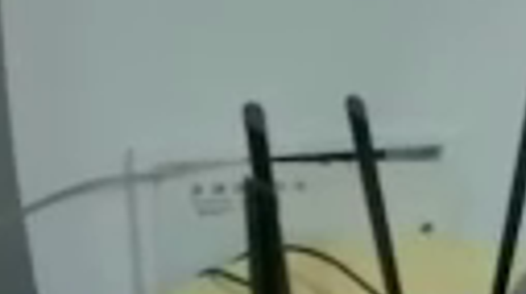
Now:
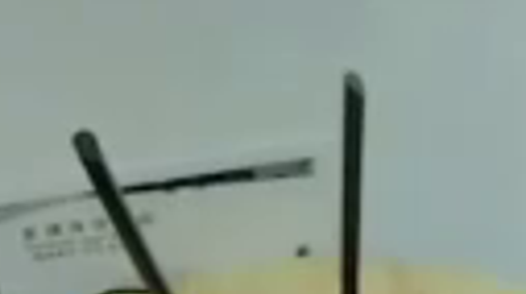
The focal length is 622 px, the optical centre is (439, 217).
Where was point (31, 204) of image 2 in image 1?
[199, 164]
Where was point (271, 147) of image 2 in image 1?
[402, 133]
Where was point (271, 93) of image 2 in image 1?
[416, 84]
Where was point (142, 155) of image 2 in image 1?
[302, 129]
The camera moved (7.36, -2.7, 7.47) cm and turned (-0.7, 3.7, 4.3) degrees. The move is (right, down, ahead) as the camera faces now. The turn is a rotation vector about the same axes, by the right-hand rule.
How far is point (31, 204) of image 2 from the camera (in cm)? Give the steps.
In image 1: (199, 164)
Lens distortion: too large to triangulate
Depth ≈ 43.7 cm
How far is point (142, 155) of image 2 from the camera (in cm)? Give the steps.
In image 1: (302, 129)
Lens distortion: too large to triangulate
Depth ≈ 48.2 cm
